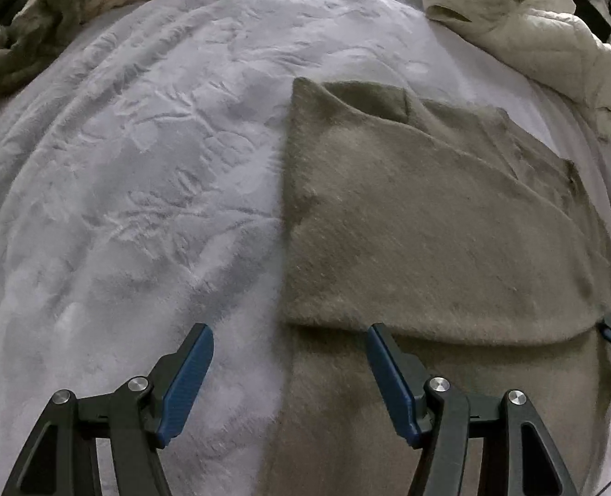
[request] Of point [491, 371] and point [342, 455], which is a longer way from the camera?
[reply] point [491, 371]
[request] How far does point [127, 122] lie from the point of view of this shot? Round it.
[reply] 16 cm
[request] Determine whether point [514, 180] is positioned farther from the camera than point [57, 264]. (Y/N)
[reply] Y
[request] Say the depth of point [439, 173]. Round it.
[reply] 17 cm
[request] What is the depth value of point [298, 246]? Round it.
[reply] 15 cm
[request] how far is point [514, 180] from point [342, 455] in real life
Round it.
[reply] 23 cm
